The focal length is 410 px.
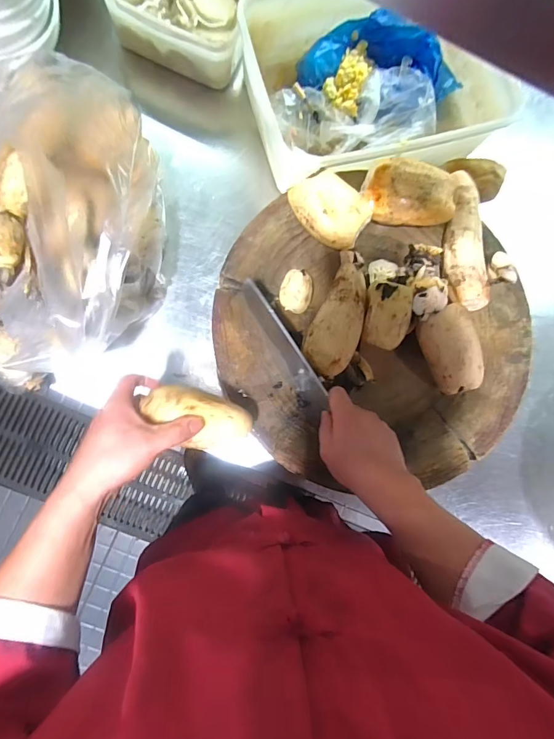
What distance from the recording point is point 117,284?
476 millimetres

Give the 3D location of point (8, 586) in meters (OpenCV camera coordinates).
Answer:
(-0.220, 0.178, 0.336)

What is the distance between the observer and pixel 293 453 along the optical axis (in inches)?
21.73

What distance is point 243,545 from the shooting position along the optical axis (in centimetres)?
37.8

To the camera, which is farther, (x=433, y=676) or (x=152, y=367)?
(x=152, y=367)

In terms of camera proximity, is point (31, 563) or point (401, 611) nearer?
point (401, 611)

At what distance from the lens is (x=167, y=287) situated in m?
0.639

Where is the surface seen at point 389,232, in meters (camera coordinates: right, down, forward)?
(0.168, -0.203, 0.617)

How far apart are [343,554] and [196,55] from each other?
706 mm

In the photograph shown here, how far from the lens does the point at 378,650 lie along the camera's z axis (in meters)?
0.251

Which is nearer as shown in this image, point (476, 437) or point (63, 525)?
point (63, 525)

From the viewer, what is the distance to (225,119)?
0.740 metres

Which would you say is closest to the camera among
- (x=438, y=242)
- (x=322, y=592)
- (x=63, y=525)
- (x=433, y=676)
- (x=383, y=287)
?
(x=433, y=676)

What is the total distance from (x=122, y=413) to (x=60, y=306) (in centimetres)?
13.6

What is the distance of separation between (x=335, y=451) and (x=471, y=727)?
281 millimetres

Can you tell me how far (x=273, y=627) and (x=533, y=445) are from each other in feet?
2.050

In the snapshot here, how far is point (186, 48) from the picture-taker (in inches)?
24.43

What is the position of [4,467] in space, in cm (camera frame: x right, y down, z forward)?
(-86.3, 31.2, 131.0)

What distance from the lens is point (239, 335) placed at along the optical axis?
1.824 feet

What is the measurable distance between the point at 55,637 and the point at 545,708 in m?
0.353

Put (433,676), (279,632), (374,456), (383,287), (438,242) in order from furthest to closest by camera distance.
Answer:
(438,242), (383,287), (374,456), (279,632), (433,676)

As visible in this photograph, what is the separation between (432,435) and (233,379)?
0.294 m

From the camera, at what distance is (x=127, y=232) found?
477mm
